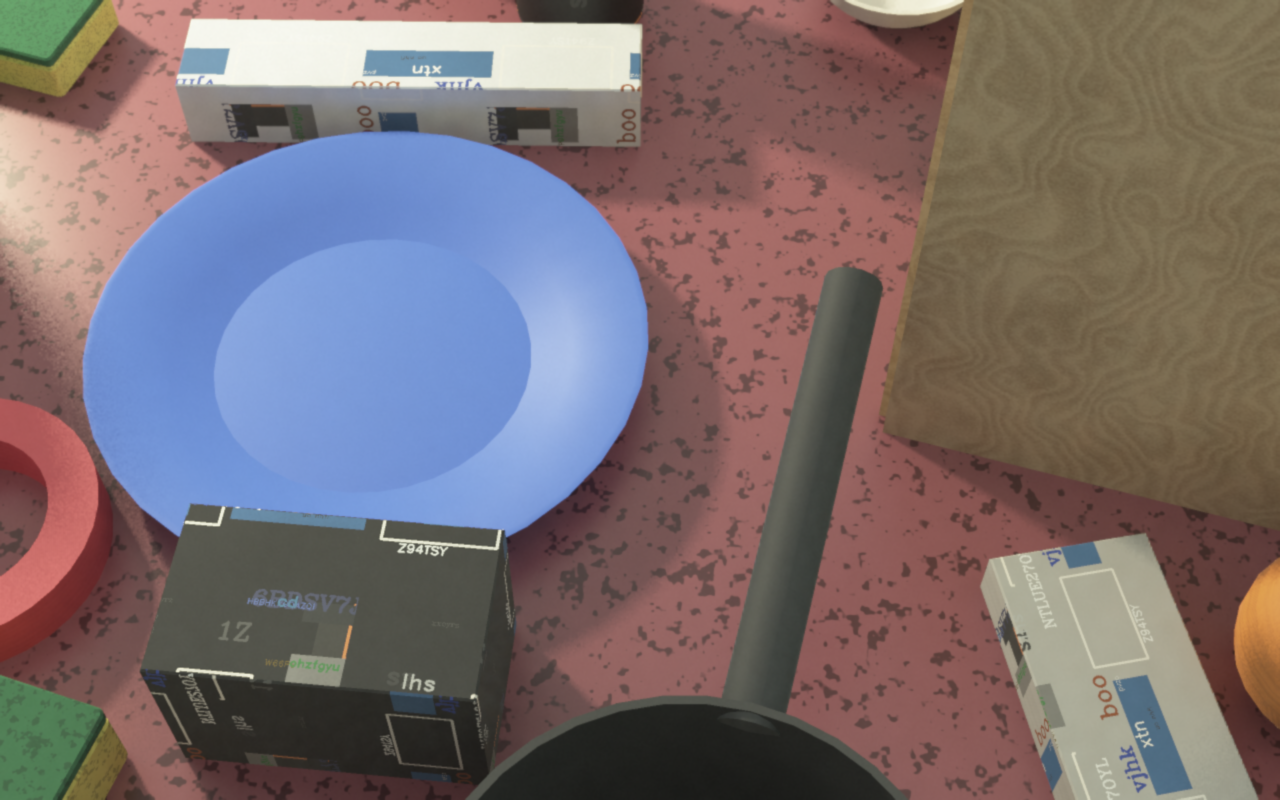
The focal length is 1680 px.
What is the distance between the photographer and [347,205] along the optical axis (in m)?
0.78

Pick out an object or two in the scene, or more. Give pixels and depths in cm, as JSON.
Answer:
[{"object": "plate", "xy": [368, 338], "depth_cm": 74.4}]

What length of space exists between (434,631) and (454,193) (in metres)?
0.27

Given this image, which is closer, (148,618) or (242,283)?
(148,618)

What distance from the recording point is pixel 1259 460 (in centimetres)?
66.1

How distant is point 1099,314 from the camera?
0.62 m

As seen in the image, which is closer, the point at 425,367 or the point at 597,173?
the point at 425,367

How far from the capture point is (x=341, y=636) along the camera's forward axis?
58.1 cm

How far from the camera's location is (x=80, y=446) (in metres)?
0.69

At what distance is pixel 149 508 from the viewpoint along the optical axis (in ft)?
2.20

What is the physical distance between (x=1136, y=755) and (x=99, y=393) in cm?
43.9

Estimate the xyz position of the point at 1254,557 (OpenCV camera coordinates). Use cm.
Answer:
(25.1, 6.4, 68.5)

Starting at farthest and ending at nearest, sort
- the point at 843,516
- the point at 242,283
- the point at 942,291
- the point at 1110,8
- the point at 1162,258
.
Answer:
the point at 242,283 → the point at 843,516 → the point at 942,291 → the point at 1162,258 → the point at 1110,8

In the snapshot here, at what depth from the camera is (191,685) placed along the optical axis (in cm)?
57.9

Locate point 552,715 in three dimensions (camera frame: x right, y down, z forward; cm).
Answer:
(-3.4, 12.1, 64.4)

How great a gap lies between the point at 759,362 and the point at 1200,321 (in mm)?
201

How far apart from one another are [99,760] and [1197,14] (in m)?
0.45

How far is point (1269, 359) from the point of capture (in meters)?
0.61
